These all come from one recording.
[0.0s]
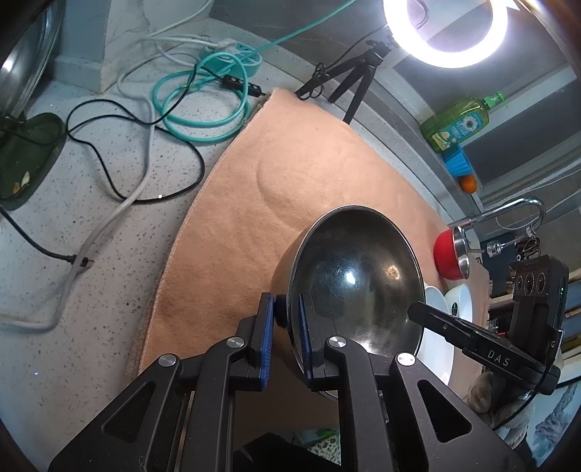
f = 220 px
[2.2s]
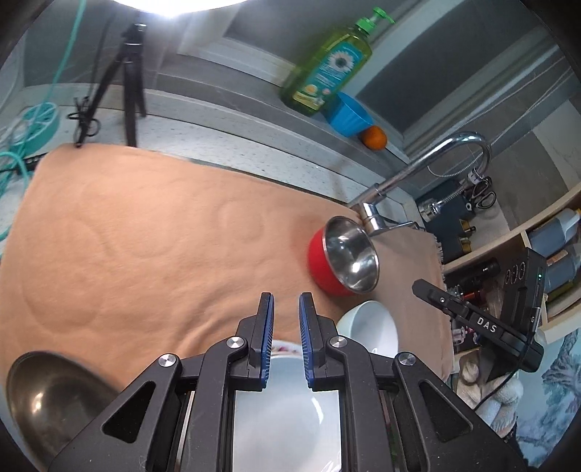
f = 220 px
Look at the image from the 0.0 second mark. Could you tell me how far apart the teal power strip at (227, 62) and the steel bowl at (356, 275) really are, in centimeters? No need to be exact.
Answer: 36 centimeters
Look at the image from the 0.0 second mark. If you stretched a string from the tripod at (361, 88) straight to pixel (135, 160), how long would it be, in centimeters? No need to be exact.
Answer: 34 centimeters
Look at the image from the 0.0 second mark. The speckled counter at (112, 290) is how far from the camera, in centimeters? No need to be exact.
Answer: 15 centimeters
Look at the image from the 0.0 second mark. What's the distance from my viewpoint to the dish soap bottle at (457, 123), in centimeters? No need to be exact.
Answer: 37 centimeters
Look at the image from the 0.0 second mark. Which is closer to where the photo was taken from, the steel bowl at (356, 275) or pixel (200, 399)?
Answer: pixel (200, 399)
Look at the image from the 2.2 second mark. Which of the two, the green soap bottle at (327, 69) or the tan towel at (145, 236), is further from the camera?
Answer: the green soap bottle
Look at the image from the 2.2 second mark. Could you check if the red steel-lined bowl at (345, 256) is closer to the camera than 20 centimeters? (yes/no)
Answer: no
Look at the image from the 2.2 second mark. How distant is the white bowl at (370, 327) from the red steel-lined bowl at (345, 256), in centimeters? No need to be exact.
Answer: 11 centimeters
